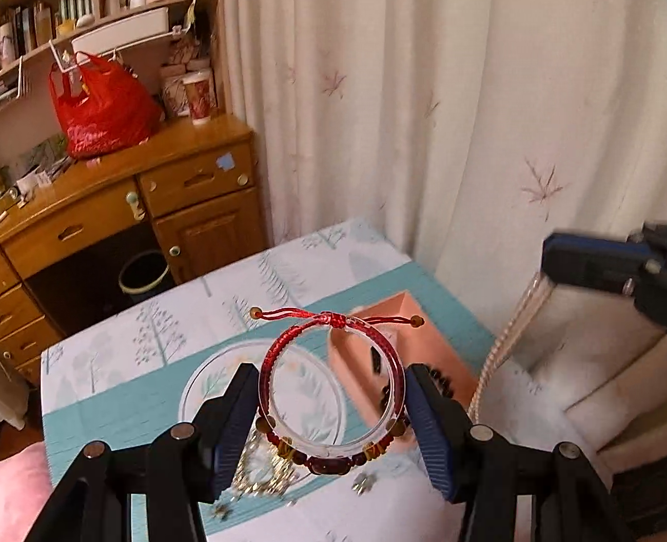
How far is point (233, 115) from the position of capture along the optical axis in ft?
3.094

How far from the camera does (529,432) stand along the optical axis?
0.315 meters

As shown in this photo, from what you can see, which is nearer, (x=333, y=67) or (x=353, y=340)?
(x=353, y=340)

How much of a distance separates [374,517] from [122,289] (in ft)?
3.888

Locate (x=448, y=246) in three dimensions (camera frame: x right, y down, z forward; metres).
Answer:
(0.171, -0.038, 0.449)

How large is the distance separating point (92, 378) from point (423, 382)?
0.472m

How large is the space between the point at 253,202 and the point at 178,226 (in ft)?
0.816

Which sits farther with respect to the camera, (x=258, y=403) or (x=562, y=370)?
(x=562, y=370)

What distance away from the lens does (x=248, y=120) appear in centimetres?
84.1

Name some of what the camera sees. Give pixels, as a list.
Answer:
- pearl strand (504, 349)

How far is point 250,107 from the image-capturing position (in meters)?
0.800

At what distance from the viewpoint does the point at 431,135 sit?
1.436 feet

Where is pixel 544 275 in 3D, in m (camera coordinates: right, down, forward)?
(0.083, 0.001, 0.104)

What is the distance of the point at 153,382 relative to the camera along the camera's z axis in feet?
1.166

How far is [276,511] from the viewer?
0.842ft

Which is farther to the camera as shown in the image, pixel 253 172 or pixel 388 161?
pixel 253 172

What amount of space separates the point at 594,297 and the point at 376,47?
0.468 meters

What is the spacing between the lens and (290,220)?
869 millimetres
